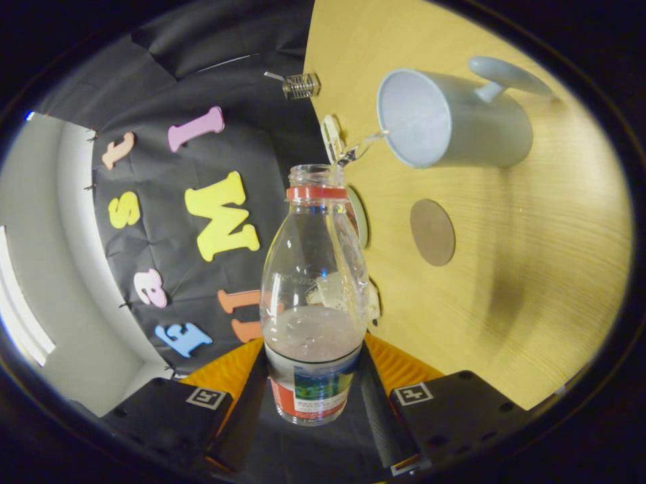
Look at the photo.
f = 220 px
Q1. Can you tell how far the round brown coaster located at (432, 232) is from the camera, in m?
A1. 0.306 m

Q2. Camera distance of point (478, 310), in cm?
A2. 22.4 cm

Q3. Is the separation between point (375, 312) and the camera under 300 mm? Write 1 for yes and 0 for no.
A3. 0

